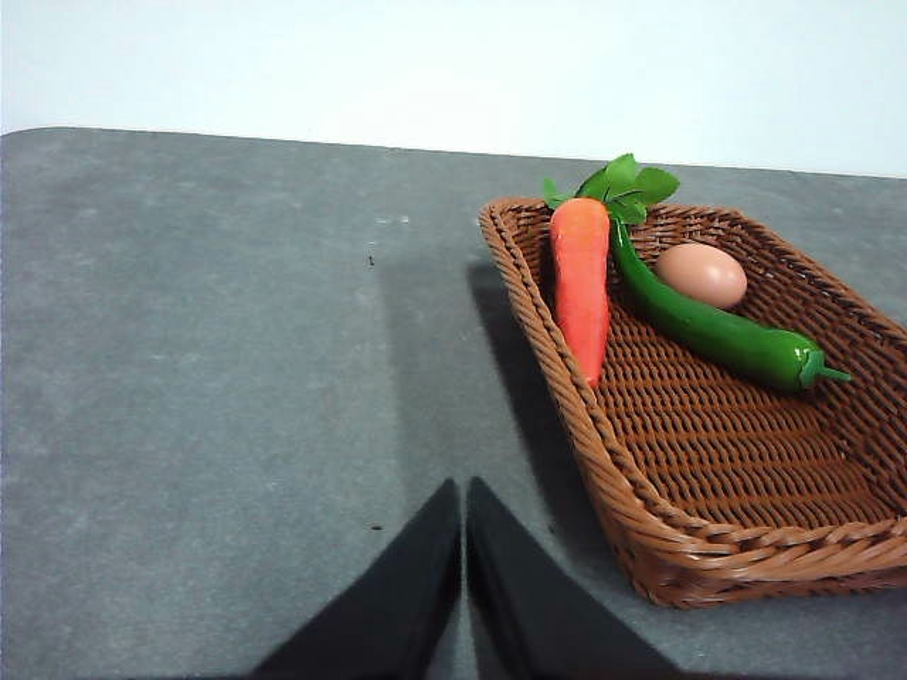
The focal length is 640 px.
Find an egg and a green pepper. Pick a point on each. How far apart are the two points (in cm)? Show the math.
Egg: at (700, 274), depth: about 41.7 cm
Green pepper: at (709, 329), depth: about 37.4 cm
Difference in the image plane: about 3.8 cm
Depth difference = 41.7 - 37.4 = 4.3 cm
Total distance = sqrt(difference in the image plane^2 + depth difference^2) = sqrt(3.8^2 + 4.3^2) = 5.7 cm
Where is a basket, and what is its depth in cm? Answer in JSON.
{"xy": [737, 452], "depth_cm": 31.8}
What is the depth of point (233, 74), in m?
0.664
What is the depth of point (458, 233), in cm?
54.4
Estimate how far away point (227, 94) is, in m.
0.675
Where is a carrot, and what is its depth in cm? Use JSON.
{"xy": [583, 284], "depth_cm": 35.7}
